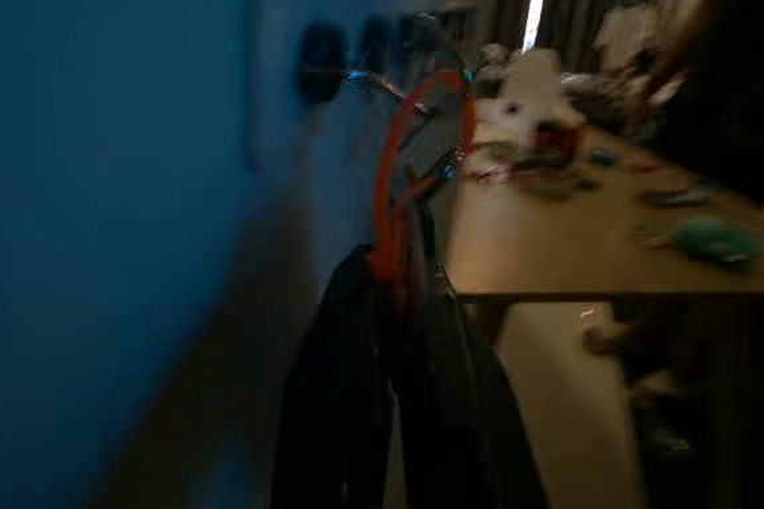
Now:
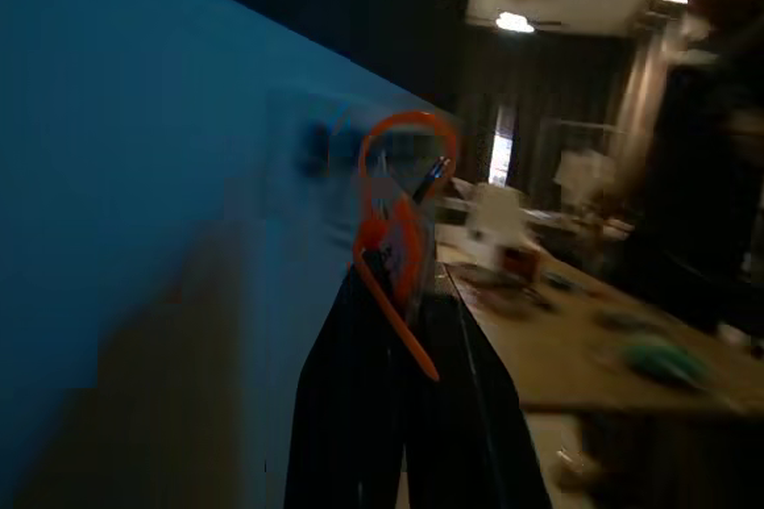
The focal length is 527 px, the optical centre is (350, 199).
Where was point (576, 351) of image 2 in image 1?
[618, 234]
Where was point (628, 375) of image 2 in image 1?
[674, 257]
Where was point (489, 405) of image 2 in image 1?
on the gripper
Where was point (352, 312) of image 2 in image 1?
on the gripper
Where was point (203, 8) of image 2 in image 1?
out of view
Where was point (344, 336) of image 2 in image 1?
on the gripper
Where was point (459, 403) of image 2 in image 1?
on the gripper
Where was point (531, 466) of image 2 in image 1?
on the gripper
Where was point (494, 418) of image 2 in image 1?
on the gripper
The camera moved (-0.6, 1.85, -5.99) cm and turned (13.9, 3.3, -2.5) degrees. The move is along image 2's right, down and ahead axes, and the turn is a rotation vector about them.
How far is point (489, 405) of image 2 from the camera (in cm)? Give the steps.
Match in image 1: it moves with the camera, so can't triangulate
Depth: about 6.9 cm
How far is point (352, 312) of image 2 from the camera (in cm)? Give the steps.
Match in image 1: it moves with the camera, so can't triangulate
Depth: about 7.8 cm
